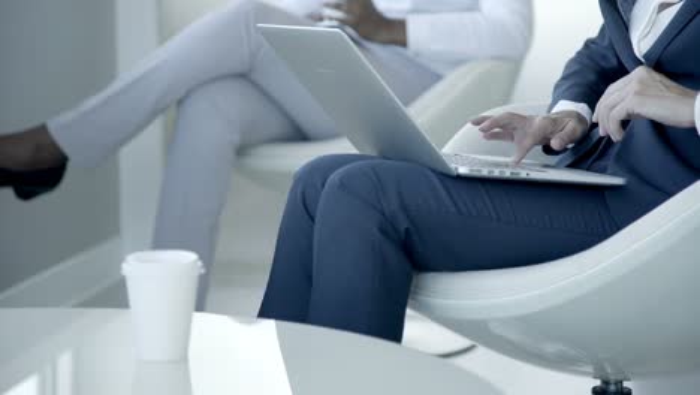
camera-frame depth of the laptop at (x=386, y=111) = 254.2 cm
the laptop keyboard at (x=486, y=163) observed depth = 265.7 cm
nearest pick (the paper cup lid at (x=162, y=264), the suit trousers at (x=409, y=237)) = the paper cup lid
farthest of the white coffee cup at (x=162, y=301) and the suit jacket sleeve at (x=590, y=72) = the suit jacket sleeve
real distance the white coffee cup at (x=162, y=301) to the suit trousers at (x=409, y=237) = 61.7 cm
